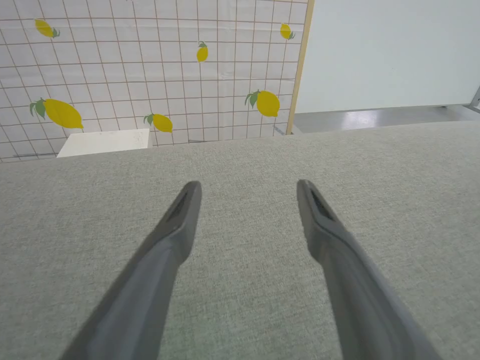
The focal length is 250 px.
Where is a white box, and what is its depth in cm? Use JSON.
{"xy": [105, 142], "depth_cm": 69.1}
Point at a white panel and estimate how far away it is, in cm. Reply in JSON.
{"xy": [400, 50], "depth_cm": 100.0}
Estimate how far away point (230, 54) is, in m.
0.687
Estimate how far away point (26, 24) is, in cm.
53.6
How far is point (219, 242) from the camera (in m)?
0.165
